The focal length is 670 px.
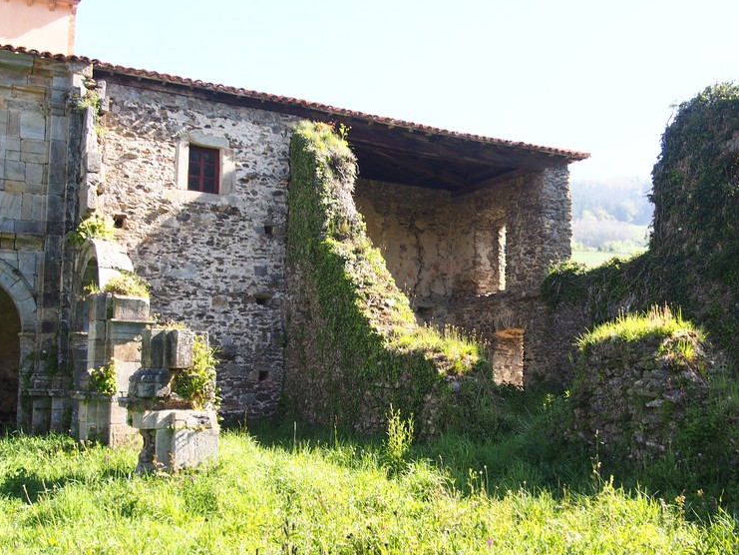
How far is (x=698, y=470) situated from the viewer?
6.28 meters

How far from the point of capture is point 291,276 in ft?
47.4

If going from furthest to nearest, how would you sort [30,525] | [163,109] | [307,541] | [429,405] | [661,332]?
1. [163,109]
2. [429,405]
3. [661,332]
4. [30,525]
5. [307,541]

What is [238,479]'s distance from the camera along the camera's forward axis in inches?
284

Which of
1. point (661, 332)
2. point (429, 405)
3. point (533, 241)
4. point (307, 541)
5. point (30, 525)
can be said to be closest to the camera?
point (307, 541)

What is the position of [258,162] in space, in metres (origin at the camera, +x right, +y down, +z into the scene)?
(-2.40, -2.51, 14.77)

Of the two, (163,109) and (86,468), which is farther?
(163,109)

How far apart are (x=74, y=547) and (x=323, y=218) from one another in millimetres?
8604

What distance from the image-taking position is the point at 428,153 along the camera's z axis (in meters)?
16.0

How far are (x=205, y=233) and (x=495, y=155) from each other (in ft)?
23.7

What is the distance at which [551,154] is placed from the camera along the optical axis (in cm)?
1674

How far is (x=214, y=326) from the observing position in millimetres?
14128

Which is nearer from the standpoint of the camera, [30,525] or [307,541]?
[307,541]

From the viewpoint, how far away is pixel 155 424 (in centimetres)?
782

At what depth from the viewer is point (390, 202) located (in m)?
19.5

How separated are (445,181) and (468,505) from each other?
14.2 meters

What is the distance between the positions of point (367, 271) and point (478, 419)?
401 cm

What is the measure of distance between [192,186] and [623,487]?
10.9m

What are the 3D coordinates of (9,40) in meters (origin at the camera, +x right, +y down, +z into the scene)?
(-9.97, -6.56, 19.25)

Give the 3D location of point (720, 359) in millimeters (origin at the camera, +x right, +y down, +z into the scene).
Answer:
(5952, 1392, 10998)

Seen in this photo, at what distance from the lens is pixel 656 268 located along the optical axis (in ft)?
44.0

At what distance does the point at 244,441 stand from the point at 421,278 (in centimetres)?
991
